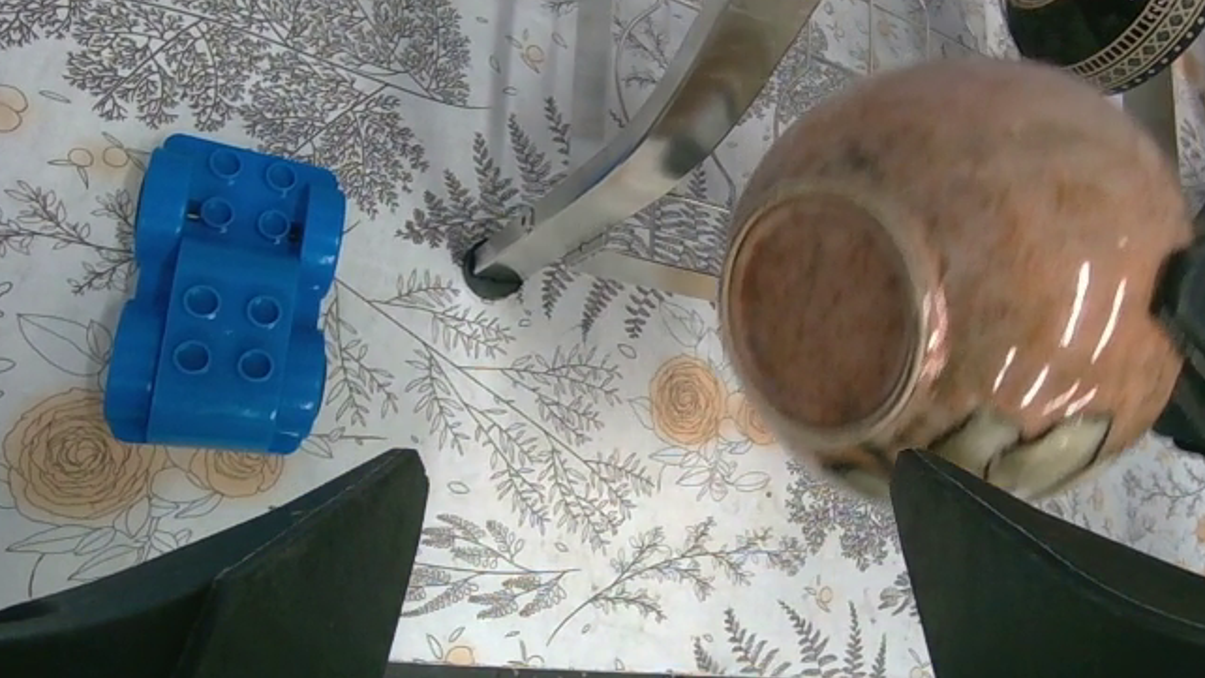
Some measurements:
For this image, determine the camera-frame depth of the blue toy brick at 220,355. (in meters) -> Looks like 0.227 meters.
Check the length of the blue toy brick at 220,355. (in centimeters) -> It comes to about 9.3 centimeters.
